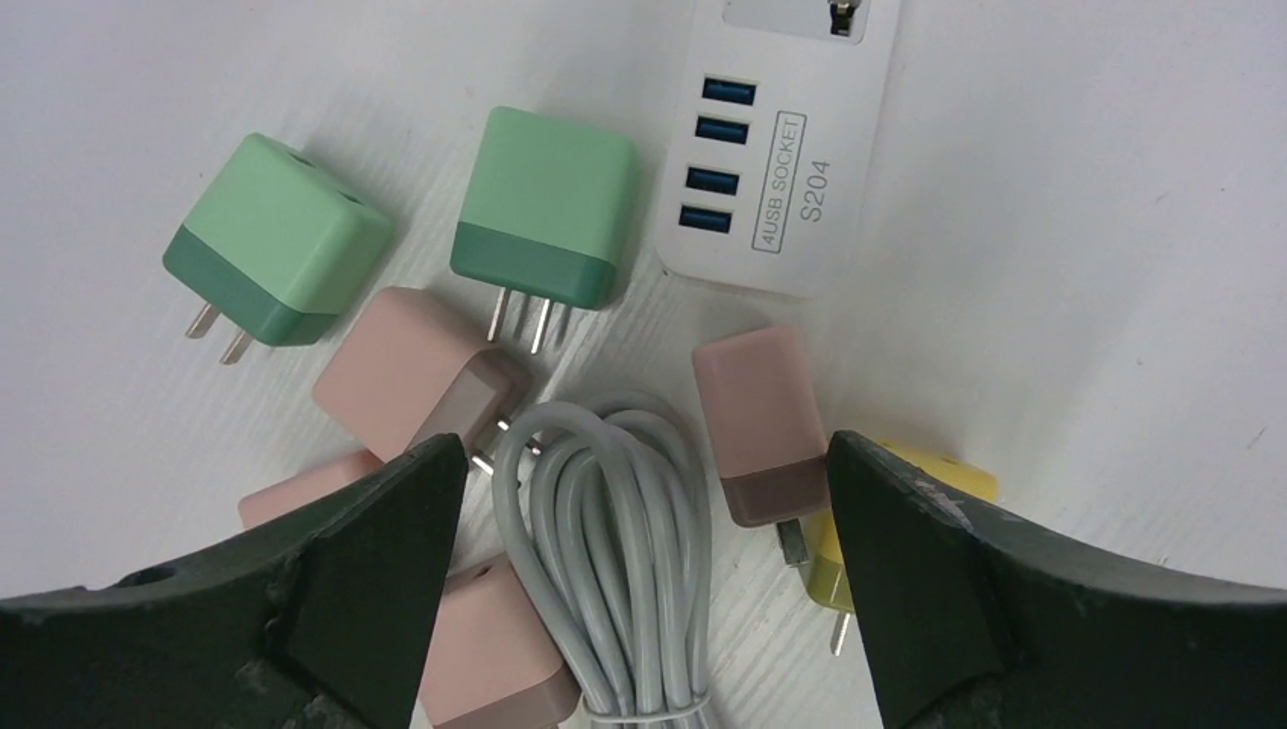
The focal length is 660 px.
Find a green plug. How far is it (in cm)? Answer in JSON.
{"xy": [280, 243], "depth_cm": 17.3}
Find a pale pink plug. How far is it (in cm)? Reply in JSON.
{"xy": [418, 380], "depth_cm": 17.3}
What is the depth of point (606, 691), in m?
0.180
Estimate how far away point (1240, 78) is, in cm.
17.7
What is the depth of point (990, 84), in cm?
18.1
